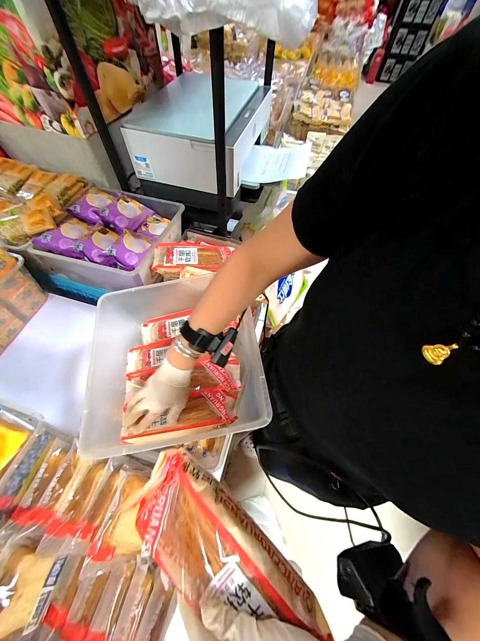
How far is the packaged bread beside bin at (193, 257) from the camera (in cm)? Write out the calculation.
Edge pixels: (154, 252), (231, 254)
Real span ≈ 19.1 cm
Apparent span = √((231 - 154)² + (254 - 252)²) = 77 px
Focal length ≈ 230 px
Distance from the camera = focal length × real span / apparent span = 230 × 19.1 / 77 = 57.1 cm
